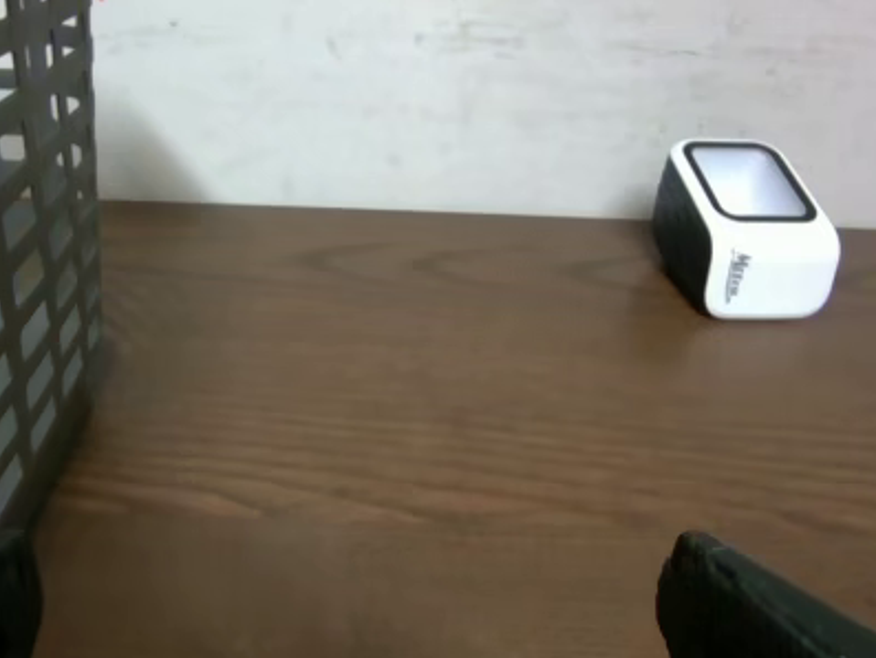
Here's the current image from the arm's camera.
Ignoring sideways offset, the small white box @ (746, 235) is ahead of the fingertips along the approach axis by 14.0 in.
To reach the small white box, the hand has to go right.
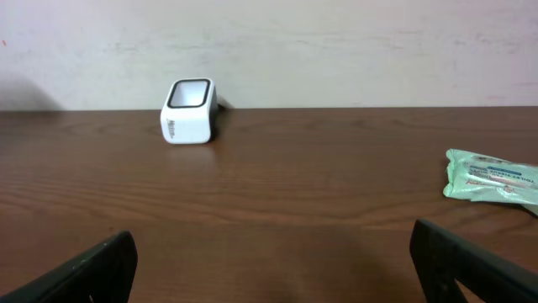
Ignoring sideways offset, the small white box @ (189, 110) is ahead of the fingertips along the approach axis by 14.8 in.
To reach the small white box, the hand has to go left.
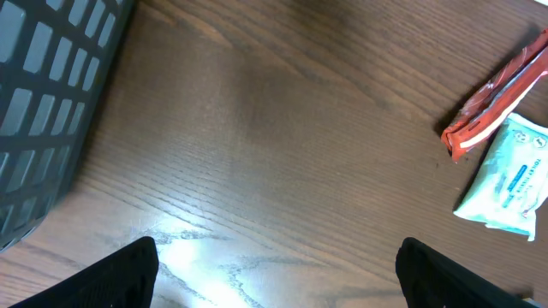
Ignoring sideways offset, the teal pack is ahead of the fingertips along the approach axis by 6.7 in.
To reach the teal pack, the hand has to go right.
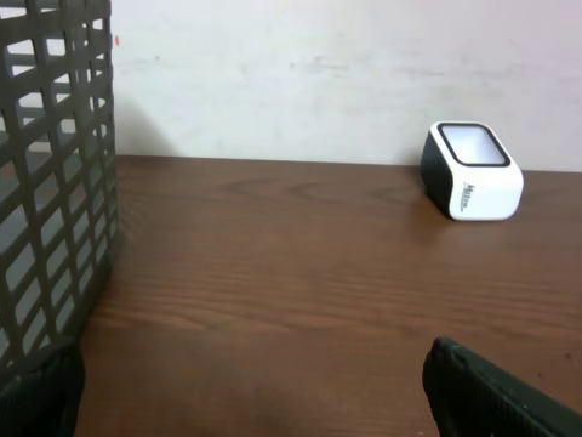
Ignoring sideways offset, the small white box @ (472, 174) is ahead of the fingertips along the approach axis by 14.0 in.
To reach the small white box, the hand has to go right.
